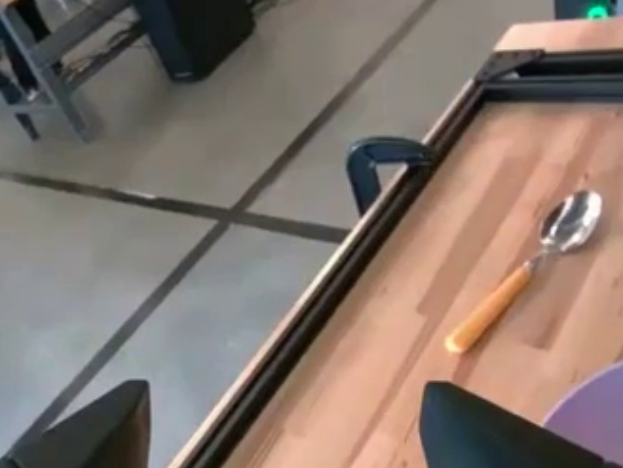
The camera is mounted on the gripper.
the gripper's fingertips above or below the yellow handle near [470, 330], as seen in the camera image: Below.
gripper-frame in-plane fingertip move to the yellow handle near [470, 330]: 16.9cm right, then 13.0cm down.
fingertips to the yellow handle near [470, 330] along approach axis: 36.0cm.
